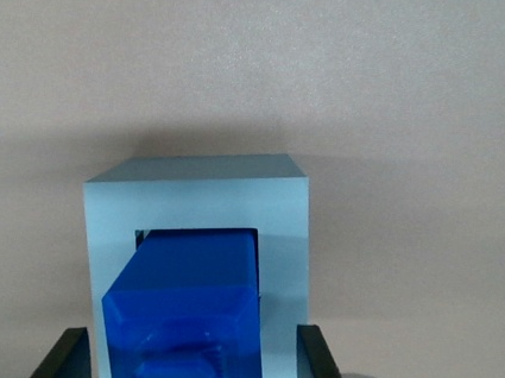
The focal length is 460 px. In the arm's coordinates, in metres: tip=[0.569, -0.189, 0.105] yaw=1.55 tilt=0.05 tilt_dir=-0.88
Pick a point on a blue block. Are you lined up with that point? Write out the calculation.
Blue block: pixel (181, 307)
Spot straight below the gripper: (196, 331)
Offset right in the image ≈ -0.001 m
Offset up in the image ≈ 0.019 m
Image right, in the arm's axes = (cos(yaw), sin(yaw)) = (cos(1.55), sin(1.55)) = (0.021, 1.000)
Image up, in the arm's axes = (-sin(yaw), cos(yaw)) = (-1.000, 0.021)
Move = offset right * image right + offset up * image up = -0.001 * (0.021, 1.000) + 0.019 * (-1.000, 0.021) = (-0.019, -0.001) m
Goal = tip + move = (0.569, -0.189) + (-0.019, -0.001) = (0.550, -0.190) m
Length of the move = sqrt((-0.019)^2 + (-0.001)^2) = 0.019 m
Lined up (within 0.02 m)? 0.019 < 0.02, so yes
